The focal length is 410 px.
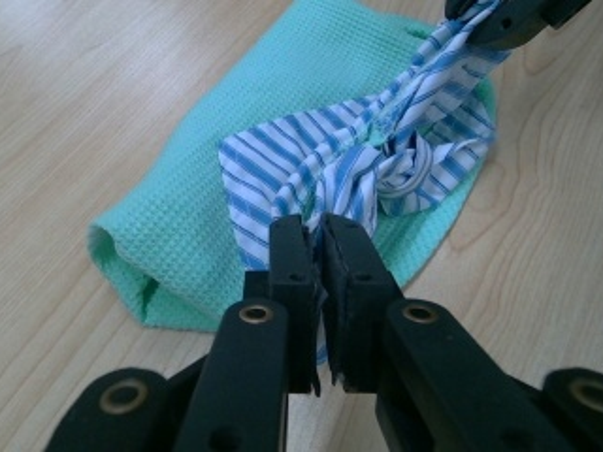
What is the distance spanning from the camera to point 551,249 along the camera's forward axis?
0.516 ft

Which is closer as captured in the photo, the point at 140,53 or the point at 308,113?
the point at 308,113

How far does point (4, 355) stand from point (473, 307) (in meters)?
0.18

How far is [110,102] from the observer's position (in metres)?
0.21

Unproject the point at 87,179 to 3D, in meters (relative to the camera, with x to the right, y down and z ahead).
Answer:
(-0.103, -0.022, 0.190)

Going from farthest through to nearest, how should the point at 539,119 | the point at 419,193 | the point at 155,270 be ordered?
the point at 539,119, the point at 419,193, the point at 155,270

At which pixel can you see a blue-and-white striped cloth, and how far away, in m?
[342, 161], 0.146 m

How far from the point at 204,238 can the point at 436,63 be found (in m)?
0.10

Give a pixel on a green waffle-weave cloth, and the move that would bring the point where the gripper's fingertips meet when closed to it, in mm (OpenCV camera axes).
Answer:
(193,176), offset (-42, -26, 39)

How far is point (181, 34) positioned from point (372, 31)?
109 millimetres

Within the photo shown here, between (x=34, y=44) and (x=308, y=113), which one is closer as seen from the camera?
(x=308, y=113)

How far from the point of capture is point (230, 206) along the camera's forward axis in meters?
0.15

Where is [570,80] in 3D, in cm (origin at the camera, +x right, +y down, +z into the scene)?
(12.0, -6.5, 19.2)

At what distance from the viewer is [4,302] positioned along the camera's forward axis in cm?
16.4

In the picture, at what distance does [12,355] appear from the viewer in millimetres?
153

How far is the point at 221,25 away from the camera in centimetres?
23.1

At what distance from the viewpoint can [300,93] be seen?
18.1cm

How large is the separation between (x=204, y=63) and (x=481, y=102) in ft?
0.46

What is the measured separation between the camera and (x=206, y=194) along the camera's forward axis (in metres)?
0.15
